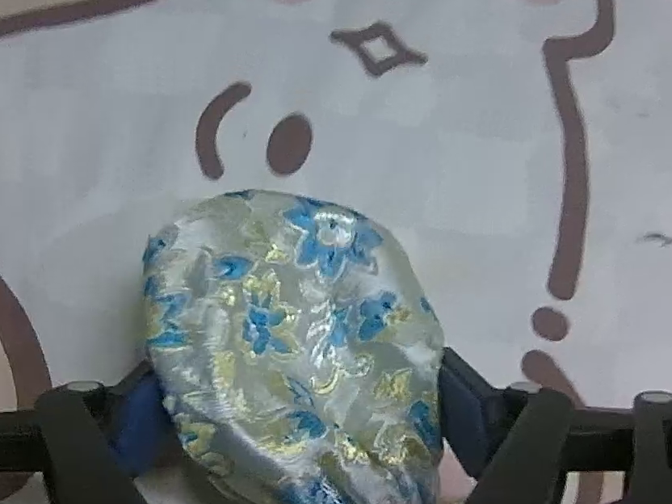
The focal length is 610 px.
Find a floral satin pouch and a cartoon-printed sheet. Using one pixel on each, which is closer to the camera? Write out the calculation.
Floral satin pouch: at (291, 324), depth ≈ 13.0 cm
Cartoon-printed sheet: at (632, 174), depth ≈ 22.7 cm
Comparison: 13.0 < 22.7
Closer: floral satin pouch
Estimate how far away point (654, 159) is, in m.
0.232
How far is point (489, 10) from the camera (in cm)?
23.9
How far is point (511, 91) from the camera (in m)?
0.227
